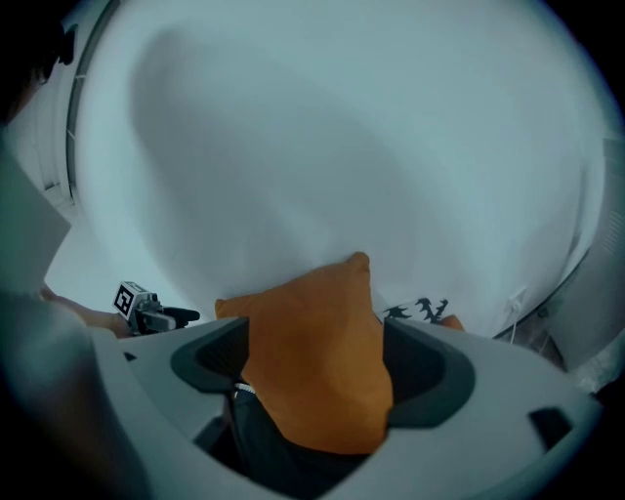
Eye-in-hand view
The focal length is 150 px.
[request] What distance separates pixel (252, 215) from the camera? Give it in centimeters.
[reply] 22.6 cm from the camera.
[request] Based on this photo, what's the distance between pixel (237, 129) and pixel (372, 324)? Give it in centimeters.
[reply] I'd say 33.4 cm.
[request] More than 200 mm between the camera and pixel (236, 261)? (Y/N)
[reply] Y
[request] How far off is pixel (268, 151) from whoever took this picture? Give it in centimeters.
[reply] The depth is 17.5 cm.
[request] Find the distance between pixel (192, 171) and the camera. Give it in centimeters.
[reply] It's about 20.2 cm away.
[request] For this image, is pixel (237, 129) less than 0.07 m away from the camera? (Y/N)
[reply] N
